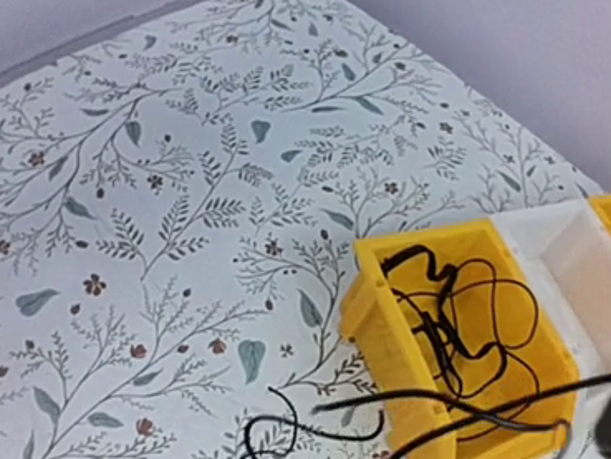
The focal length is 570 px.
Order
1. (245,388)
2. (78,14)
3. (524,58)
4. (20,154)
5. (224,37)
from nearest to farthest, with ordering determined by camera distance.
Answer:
(245,388) → (20,154) → (78,14) → (224,37) → (524,58)

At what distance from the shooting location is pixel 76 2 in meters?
0.528

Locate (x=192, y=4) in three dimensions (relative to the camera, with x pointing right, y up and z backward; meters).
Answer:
(-0.143, 0.270, -0.643)

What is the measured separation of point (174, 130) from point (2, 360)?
0.826 ft

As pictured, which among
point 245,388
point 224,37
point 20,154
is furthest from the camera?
point 224,37

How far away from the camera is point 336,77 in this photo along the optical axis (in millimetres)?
600

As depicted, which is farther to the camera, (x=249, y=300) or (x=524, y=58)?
(x=524, y=58)

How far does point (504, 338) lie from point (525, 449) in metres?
0.085

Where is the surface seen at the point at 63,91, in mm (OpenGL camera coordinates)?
(-231, 126, -492)

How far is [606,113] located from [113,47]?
57.8 cm

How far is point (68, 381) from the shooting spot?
0.346 m

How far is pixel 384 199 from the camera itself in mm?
510

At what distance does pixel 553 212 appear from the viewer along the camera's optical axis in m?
0.441

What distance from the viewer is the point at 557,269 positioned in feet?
1.614

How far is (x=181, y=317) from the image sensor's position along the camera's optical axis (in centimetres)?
39.5

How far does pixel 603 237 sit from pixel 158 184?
0.382 metres

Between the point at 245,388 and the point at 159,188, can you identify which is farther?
the point at 159,188

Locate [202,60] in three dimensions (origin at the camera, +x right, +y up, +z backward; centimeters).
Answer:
(-10.9, 17.3, -56.4)

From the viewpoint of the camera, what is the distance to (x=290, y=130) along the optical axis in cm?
53.3

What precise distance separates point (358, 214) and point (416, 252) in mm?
119

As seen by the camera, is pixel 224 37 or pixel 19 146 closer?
pixel 19 146

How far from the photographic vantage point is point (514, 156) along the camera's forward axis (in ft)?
1.964

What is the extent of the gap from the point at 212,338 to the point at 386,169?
0.795 ft
